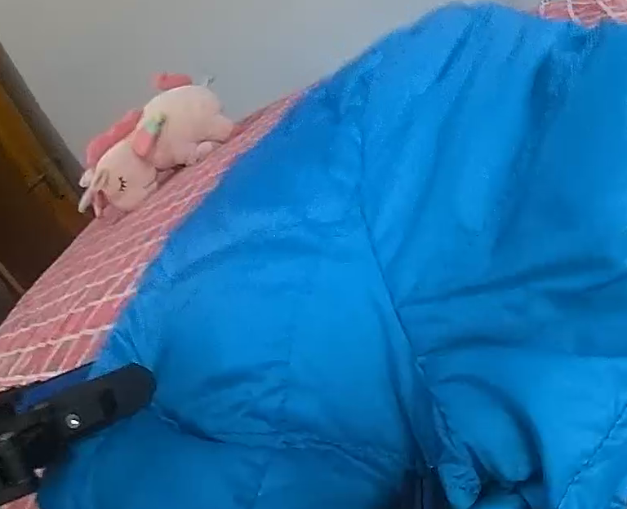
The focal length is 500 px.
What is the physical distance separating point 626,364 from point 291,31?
4.266 ft

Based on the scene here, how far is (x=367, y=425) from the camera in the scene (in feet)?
0.442

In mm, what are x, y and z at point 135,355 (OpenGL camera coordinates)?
(-73, -37, -192)

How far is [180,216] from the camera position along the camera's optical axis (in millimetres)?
625

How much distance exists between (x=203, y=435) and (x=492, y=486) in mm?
99

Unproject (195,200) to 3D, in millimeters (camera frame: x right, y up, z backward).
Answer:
(-155, 74, -645)

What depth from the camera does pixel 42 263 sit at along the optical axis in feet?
6.964

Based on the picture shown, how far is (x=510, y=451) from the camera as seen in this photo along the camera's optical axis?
0.339ft

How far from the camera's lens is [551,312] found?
0.386 feet

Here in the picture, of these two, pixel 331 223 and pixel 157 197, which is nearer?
pixel 331 223

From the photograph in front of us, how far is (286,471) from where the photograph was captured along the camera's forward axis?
0.136 metres

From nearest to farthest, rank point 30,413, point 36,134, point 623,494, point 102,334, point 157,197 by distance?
point 623,494 < point 30,413 < point 102,334 < point 157,197 < point 36,134

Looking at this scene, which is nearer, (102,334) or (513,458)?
(513,458)

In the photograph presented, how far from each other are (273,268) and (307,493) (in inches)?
2.91

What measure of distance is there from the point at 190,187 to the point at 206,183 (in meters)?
0.061

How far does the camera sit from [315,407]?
0.144 meters

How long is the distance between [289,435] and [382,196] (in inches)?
3.15

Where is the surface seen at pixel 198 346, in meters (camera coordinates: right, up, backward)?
(-0.040, -0.030, -0.170)

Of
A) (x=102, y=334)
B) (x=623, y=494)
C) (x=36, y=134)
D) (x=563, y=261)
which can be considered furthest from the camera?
(x=36, y=134)

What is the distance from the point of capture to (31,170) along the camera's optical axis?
70.59 inches

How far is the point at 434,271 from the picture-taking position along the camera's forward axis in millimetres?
142

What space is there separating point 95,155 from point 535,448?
89.3 cm

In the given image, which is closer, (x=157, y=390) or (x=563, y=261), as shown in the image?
(x=563, y=261)
